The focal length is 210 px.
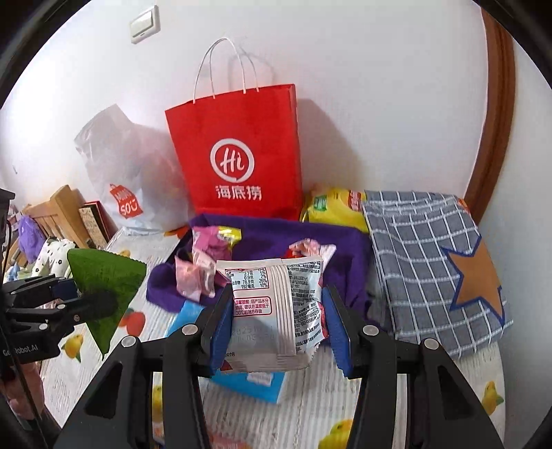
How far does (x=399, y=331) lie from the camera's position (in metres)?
0.214

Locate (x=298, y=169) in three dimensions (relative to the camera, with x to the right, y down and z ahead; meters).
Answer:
(0.032, -0.116, 0.361)

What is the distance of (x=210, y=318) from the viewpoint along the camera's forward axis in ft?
0.270

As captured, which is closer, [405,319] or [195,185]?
[405,319]

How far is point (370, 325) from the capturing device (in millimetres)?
77

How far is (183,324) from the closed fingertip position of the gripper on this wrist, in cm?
17.2

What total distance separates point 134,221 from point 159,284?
22.0cm

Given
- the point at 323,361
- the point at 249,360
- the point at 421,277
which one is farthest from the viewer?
the point at 421,277

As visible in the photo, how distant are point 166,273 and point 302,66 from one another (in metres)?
0.451

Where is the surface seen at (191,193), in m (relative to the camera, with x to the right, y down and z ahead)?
(-0.186, -0.088, 0.413)

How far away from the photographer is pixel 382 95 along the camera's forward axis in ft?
1.032

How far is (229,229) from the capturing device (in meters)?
0.347

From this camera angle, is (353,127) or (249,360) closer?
(249,360)

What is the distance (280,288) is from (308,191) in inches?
15.83

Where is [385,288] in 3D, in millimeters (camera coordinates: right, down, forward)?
(145, 73, 260)

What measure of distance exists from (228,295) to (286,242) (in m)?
0.299

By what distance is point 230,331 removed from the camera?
95mm

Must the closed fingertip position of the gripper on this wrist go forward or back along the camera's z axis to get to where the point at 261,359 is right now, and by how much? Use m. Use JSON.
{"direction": "back", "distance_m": 0.035}

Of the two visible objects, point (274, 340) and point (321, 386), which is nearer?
point (274, 340)

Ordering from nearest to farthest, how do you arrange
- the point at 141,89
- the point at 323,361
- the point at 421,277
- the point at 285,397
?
the point at 285,397
the point at 323,361
the point at 421,277
the point at 141,89

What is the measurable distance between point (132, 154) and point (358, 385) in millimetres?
534

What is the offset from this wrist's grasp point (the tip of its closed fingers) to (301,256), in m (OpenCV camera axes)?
(0.033, -0.003, 0.214)

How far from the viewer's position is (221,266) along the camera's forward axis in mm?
118

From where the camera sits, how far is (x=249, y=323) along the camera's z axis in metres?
0.099

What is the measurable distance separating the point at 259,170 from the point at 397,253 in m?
0.266

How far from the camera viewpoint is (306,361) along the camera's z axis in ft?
0.331

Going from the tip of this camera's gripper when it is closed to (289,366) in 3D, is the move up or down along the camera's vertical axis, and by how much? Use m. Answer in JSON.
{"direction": "down", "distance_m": 0.032}
